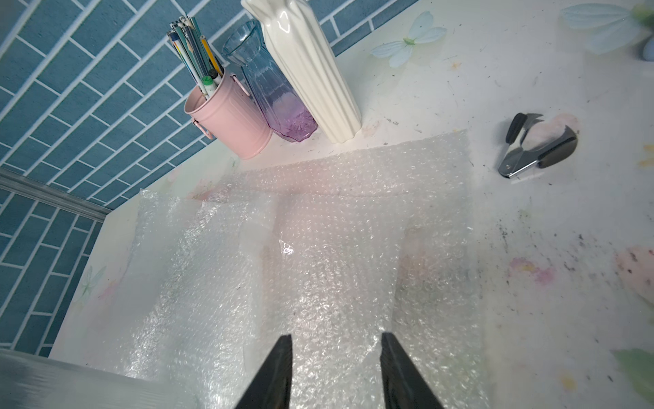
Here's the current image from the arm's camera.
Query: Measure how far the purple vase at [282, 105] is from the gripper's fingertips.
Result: 32.2 cm
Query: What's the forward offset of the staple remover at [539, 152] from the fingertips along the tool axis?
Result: 14.3 cm
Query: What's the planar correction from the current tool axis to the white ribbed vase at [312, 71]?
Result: left 2.2 cm and up 10.4 cm
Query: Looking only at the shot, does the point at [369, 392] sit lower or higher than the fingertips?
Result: lower
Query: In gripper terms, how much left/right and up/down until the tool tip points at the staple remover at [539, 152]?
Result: right 18.5 cm and up 4.1 cm
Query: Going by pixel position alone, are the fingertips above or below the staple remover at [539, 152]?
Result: below
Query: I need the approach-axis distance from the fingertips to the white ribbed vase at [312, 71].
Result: 23.0 cm
